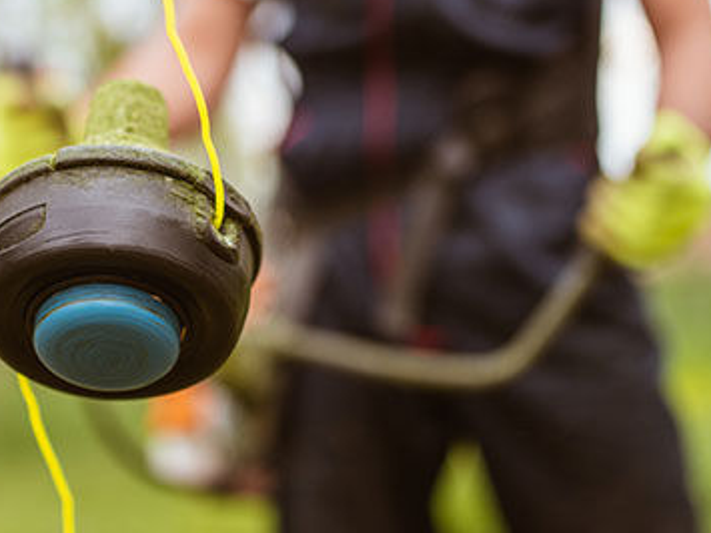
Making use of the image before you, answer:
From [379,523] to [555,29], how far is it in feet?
2.15

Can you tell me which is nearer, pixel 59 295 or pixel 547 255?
pixel 59 295

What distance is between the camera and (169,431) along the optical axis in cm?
227

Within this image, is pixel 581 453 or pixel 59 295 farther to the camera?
pixel 581 453

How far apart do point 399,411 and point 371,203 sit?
0.27 metres

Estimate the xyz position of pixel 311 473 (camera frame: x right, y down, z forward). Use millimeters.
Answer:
(-57, 266, 1741)

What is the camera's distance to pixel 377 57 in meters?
1.71

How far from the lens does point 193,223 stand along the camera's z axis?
30.6 inches

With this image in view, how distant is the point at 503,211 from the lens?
1695mm

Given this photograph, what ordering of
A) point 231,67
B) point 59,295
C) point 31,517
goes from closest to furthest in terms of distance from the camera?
1. point 59,295
2. point 231,67
3. point 31,517

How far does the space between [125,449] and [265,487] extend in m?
0.26

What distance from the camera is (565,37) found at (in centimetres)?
172

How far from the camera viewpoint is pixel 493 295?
169 cm

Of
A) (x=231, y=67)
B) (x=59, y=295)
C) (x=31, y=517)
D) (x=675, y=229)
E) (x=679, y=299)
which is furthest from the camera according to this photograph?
(x=679, y=299)

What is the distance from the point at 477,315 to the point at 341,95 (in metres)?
0.33

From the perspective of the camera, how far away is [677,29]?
175 cm

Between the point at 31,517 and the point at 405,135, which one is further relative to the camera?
the point at 31,517

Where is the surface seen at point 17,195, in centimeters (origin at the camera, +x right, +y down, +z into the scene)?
(-20, -4, 79)

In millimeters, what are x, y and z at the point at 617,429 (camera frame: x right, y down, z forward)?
(300, 189, 1616)

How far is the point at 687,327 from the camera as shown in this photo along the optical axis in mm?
8917

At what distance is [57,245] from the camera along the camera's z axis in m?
0.76

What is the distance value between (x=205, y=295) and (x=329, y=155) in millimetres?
944

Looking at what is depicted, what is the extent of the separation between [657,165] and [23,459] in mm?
7143
